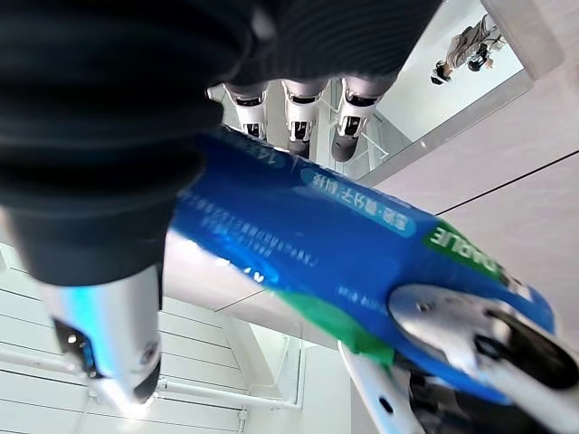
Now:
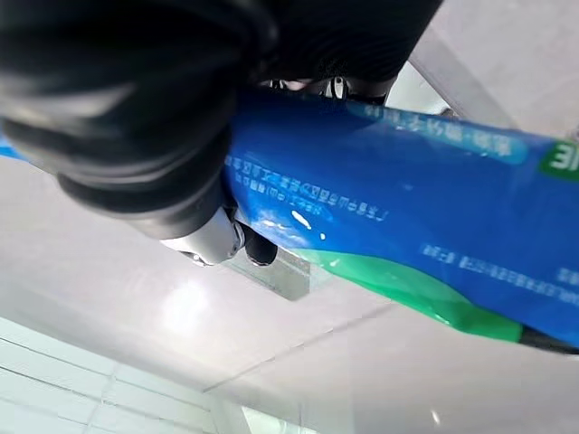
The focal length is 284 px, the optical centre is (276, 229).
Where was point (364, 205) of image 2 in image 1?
moved
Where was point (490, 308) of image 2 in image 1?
moved
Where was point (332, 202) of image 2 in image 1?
moved
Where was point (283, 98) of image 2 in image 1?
moved
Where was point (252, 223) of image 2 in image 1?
moved
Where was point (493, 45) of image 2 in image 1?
out of view
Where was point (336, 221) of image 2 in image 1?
moved
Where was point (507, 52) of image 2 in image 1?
out of view
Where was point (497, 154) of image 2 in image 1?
moved
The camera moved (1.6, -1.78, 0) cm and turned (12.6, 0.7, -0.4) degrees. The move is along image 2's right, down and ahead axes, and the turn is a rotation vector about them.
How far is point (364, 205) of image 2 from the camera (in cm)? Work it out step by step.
Same point in image 1: it moved, so can't triangulate
Depth by eye ≈ 7.9 cm
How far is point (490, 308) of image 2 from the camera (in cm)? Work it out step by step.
Same point in image 1: it moved, so can't triangulate
Depth by eye ≈ 7.5 cm
